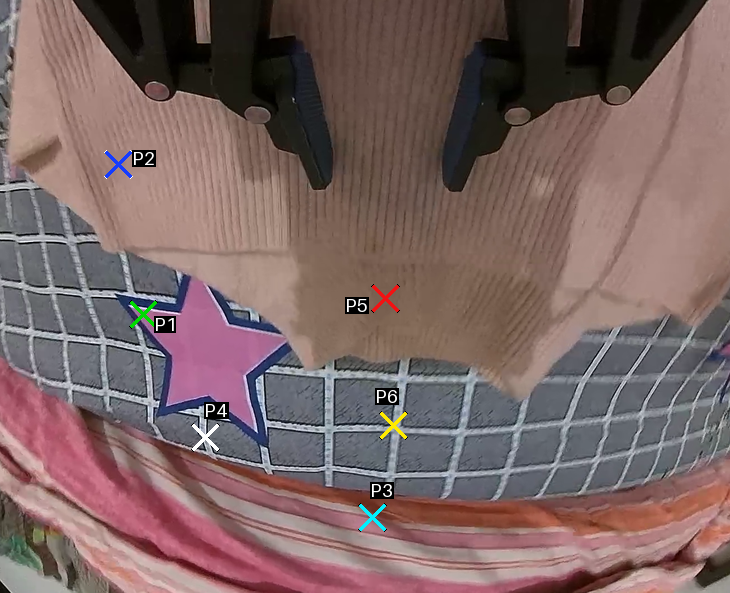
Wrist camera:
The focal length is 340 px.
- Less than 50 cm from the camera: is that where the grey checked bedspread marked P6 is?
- yes
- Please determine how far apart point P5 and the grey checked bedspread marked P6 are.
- around 9.7 cm
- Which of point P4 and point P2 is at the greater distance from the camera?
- point P4
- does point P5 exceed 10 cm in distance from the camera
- yes
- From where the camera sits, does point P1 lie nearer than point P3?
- yes
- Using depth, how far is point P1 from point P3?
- around 21.5 cm
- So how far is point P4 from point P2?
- around 17.7 cm
